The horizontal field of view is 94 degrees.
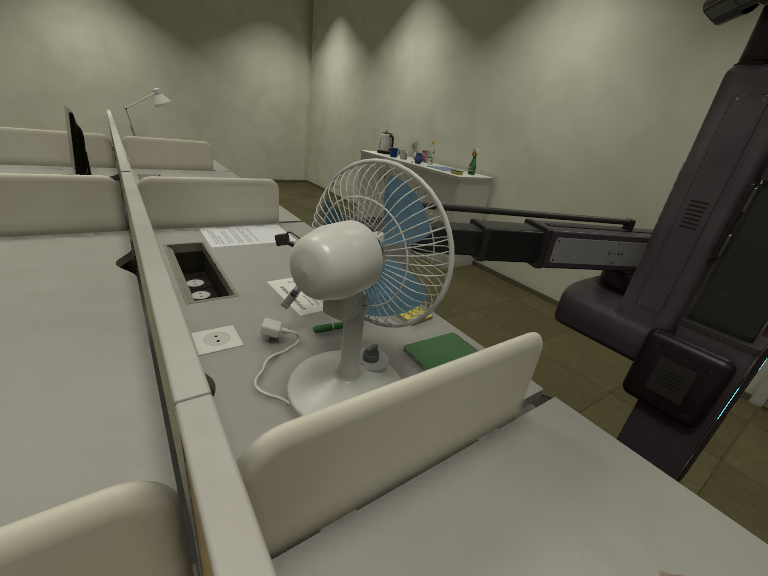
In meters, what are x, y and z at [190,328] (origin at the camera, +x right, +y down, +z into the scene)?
(-0.412, 0.086, 0.767)

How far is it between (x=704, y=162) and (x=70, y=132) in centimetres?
213.4

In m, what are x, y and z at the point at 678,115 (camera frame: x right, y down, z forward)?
(1.761, -1.031, 2.154)

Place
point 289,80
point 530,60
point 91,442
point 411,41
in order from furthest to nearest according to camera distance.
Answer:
1. point 289,80
2. point 411,41
3. point 530,60
4. point 91,442

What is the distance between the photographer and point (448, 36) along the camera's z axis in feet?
11.339

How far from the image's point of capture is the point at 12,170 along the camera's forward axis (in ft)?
5.784

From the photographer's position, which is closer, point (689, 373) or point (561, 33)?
point (689, 373)

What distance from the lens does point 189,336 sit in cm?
34.0

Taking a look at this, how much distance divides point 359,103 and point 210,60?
219.4cm

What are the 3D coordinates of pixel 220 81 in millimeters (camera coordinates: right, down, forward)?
(-2341, -2957, 5159)

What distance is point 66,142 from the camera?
194.5 cm

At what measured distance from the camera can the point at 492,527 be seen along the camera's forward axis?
1.509ft

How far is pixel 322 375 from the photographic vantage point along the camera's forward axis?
24.98 inches

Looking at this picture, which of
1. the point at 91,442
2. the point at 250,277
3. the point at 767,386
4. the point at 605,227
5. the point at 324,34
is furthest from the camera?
the point at 324,34

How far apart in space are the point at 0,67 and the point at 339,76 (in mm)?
3820

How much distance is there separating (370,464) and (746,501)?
1906 mm

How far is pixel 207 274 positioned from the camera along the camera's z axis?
1231 millimetres

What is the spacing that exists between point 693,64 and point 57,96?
618.9 centimetres

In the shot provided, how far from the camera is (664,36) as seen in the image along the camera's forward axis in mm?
2153

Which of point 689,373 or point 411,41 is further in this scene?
point 411,41

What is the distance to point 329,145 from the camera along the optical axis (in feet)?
18.556

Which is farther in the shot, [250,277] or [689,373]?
[250,277]

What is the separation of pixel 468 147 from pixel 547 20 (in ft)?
3.562
